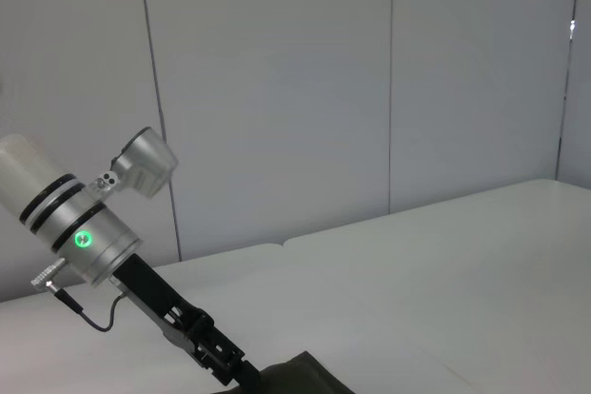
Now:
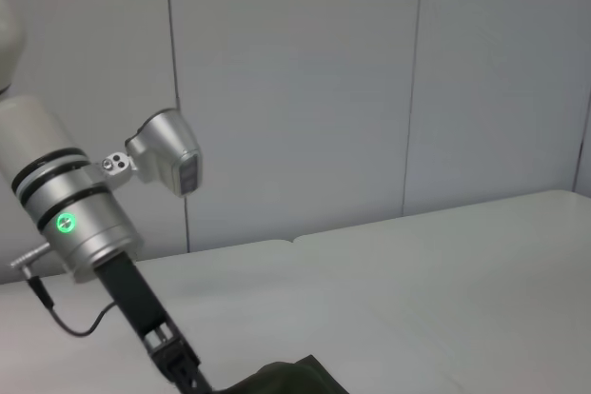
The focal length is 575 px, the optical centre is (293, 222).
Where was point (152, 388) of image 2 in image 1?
[150, 393]
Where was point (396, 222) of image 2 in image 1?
[383, 219]
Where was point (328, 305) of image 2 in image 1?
[320, 302]
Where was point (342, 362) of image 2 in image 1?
[335, 355]
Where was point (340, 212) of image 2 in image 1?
[328, 213]
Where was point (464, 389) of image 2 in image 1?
[455, 373]
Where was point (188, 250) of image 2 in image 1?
[180, 259]
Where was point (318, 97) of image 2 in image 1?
[298, 101]
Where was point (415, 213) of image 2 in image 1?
[402, 210]
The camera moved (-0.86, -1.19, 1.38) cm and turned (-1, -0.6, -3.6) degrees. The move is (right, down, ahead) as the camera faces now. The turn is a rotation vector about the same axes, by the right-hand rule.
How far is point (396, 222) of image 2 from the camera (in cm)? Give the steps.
In image 1: (383, 219)
Lens distortion: small
Without the rotation = (383, 219) rotated by (1, 0.6, 3.6) degrees = (390, 215)
Shift in y = 215 − 222 = -7 px, too small to triangulate
Estimated depth ≈ 95.9 cm
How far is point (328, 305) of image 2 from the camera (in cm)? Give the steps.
In image 1: (320, 302)
Lens distortion: small
Without the rotation = (320, 302) rotated by (1, 0.6, 3.6) degrees = (321, 294)
Shift in y = 294 − 305 = -11 px
Pixels from centre = 294 − 222 = 72 px
Depth = (focal length × move down − pixels from centre × move ahead) / shift = (575 × (-1.19) − 72 × 1.38) / (-11) = (-684.25 − 99.36) / (-11) = -783.61 / (-11) = 71.2 cm
